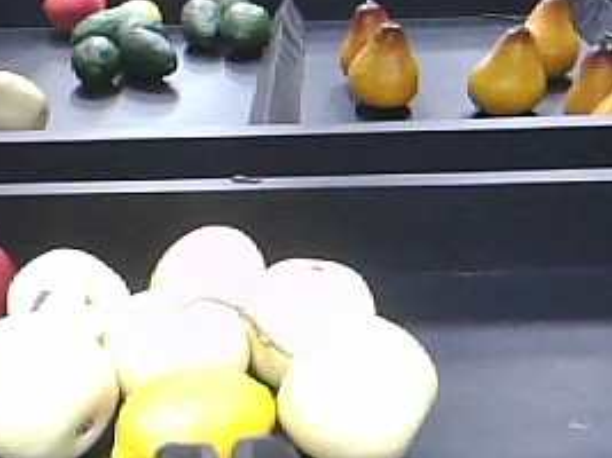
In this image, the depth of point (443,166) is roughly 932 millimetres.
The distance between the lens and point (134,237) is 825 millimetres.
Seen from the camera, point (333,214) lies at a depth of 824 millimetres.
